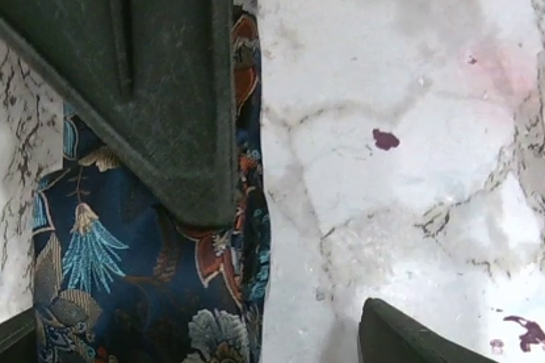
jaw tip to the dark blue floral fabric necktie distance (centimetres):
4.1
